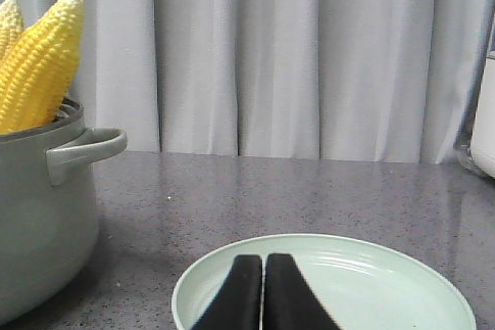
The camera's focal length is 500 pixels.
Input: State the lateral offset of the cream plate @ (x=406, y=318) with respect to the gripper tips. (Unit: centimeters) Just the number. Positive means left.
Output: -10.0
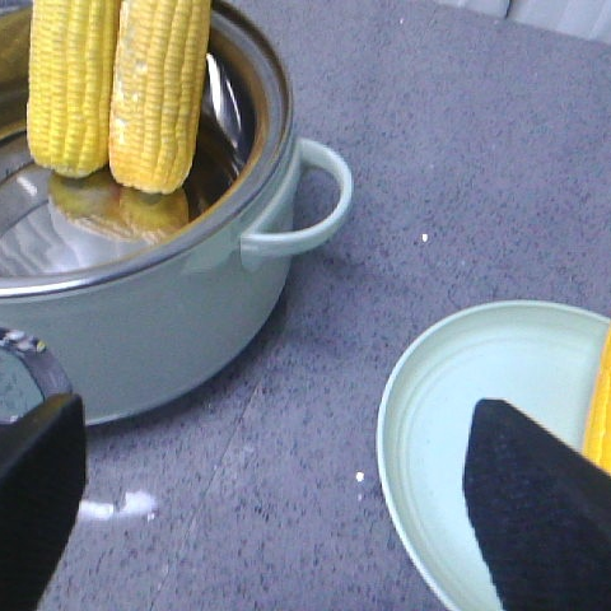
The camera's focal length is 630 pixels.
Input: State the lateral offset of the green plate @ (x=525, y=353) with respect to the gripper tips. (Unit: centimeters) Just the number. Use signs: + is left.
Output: -14.6
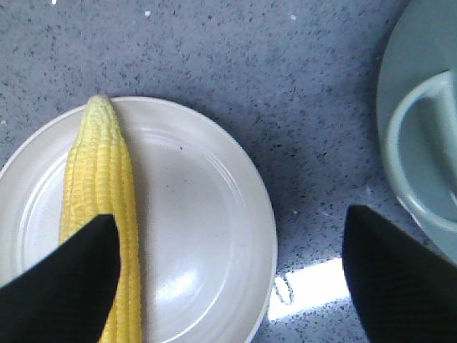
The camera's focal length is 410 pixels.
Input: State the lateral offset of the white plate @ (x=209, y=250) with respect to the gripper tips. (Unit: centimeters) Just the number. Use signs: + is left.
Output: +1.2
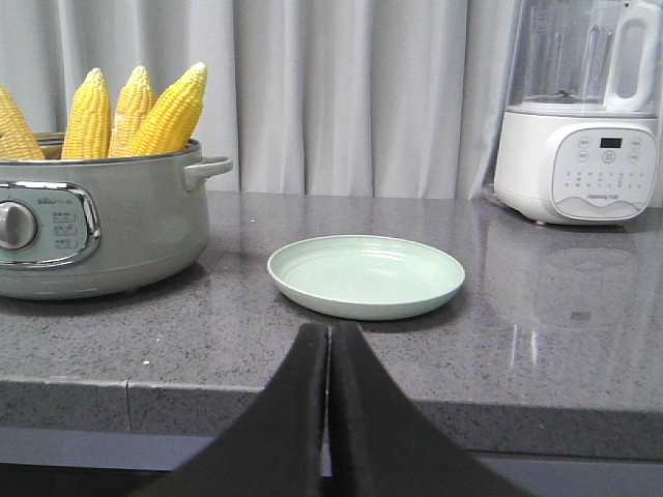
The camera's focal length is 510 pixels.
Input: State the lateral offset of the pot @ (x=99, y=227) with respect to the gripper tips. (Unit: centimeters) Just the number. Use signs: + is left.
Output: +19.5
